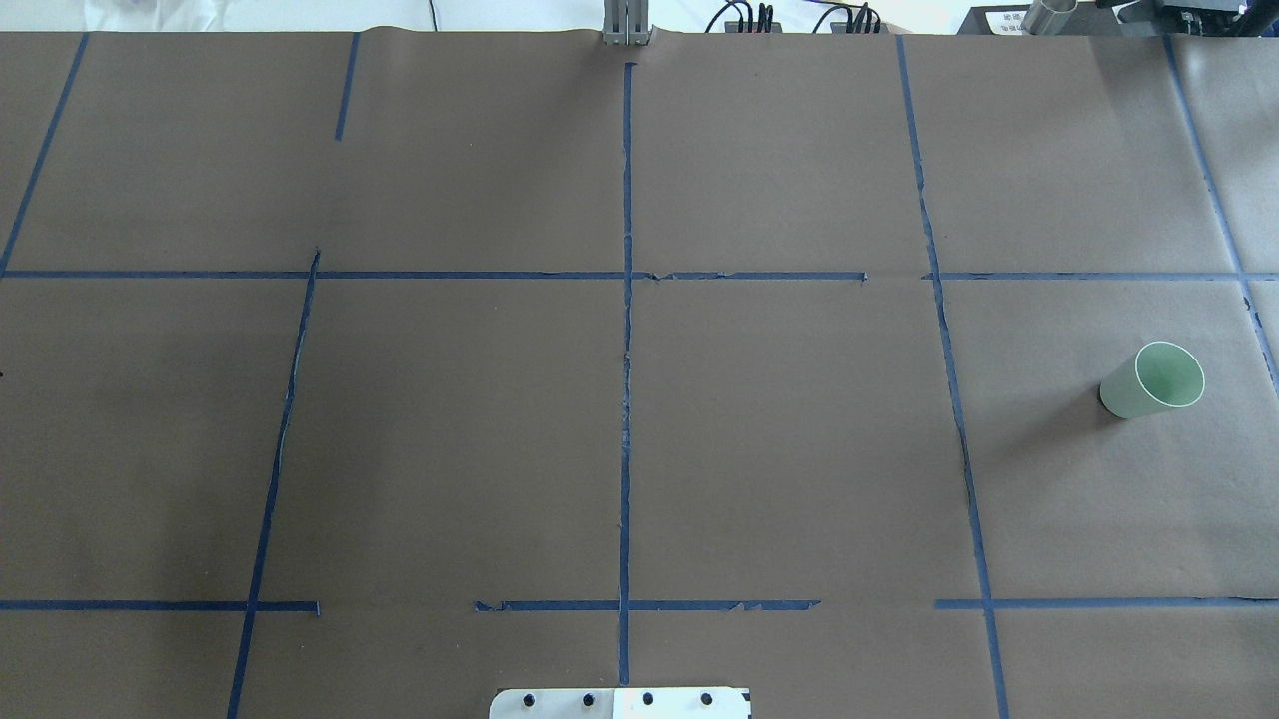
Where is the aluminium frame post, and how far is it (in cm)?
(626, 22), 99.4 cm
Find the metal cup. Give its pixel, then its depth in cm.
(1046, 17), 107.5 cm
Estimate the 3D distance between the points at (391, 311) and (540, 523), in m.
0.332
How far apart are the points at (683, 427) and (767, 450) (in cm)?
10.2
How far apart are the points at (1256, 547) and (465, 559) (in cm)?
89.5
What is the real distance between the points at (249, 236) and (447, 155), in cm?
27.8
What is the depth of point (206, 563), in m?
0.764
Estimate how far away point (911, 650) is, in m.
0.739
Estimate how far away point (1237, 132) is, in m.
0.983
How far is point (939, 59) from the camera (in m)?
1.025
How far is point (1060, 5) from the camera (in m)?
1.069
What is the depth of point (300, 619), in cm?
74.5
